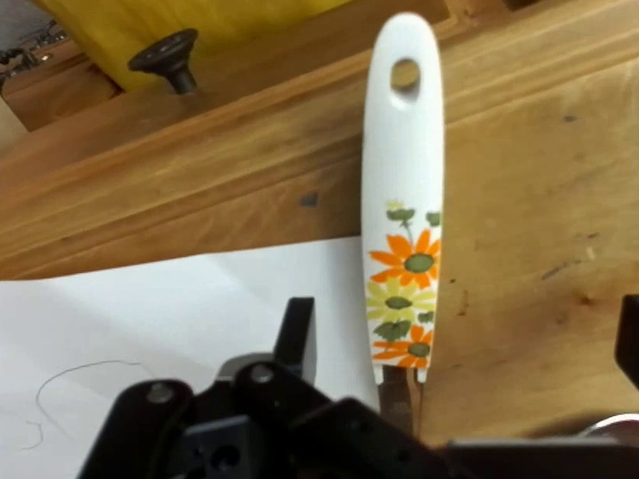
How far away from the viewer does point (524, 234) sit? Round it.
Close to 17 cm.
Please report the distance between the lens and point (113, 240). Round it.
It's 18 cm away.
is the long dark spatula near (404, 162) more distant from the lens than point (394, 469)
True or false?
true
How far away from the viewer does point (422, 274) sit? Round it.
The camera is 16 cm from point (422, 274).
